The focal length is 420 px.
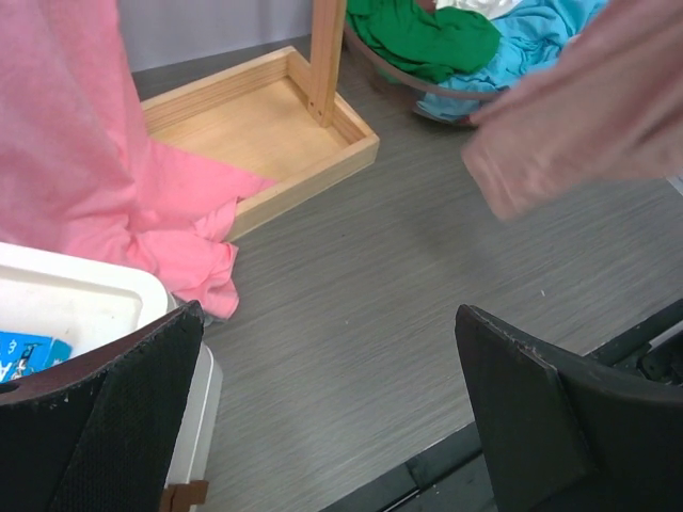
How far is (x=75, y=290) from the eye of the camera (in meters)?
0.263

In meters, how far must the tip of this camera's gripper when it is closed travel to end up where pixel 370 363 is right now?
0.385

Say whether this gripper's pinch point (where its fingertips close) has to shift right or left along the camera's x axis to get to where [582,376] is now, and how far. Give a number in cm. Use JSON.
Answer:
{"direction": "right", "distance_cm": 4.9}

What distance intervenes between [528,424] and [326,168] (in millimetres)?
511

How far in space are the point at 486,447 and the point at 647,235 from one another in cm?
70.3

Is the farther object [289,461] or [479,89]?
[479,89]

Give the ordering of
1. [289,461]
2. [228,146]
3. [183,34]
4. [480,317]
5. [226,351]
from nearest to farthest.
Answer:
[480,317]
[289,461]
[226,351]
[228,146]
[183,34]

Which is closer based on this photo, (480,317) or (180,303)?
(480,317)

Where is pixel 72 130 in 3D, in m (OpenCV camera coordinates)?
(-0.248, -0.117, 0.380)

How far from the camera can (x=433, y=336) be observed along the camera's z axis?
54.0cm

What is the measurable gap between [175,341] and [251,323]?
404mm

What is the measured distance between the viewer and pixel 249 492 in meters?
0.439

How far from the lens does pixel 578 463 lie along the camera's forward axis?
0.250 feet

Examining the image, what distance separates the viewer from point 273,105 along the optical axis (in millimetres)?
677

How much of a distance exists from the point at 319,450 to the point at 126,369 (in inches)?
16.46

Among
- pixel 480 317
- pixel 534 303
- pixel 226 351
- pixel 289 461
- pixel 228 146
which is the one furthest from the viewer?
pixel 228 146

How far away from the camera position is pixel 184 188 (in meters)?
0.583

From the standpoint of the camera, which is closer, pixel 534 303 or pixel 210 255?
pixel 210 255

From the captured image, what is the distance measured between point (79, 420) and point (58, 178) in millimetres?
389

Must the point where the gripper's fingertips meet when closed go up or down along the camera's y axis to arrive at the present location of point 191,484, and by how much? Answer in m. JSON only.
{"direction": "down", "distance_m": 0.172}

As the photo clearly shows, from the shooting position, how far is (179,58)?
2.319 feet

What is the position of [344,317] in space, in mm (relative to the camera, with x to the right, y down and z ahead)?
(2, 76, 537)

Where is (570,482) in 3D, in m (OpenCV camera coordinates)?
(0.044, 0.043, 0.079)

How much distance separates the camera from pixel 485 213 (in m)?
0.638

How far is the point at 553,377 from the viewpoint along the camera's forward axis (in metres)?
0.085

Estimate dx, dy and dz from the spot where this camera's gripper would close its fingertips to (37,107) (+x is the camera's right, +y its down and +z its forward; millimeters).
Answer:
(-245, -141, 188)

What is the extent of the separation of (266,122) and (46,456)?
64.6 centimetres
